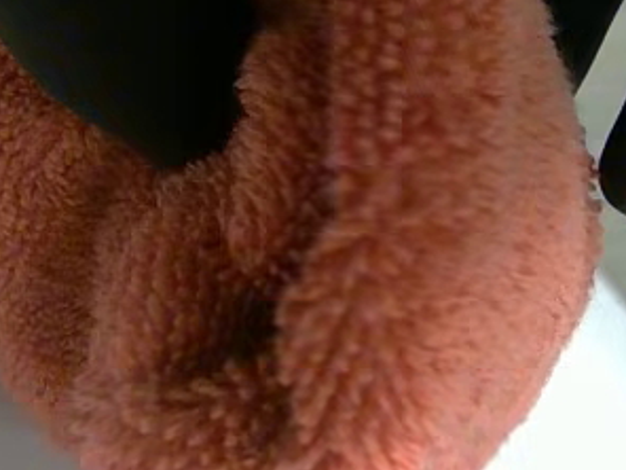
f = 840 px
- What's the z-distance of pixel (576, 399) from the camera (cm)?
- 38.3 centimeters
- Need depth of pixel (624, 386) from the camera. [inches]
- 18.1 inches
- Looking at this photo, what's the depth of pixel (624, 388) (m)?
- 0.455 meters
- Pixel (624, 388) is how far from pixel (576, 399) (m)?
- 0.089 meters
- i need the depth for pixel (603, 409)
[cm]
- 39.9 centimeters
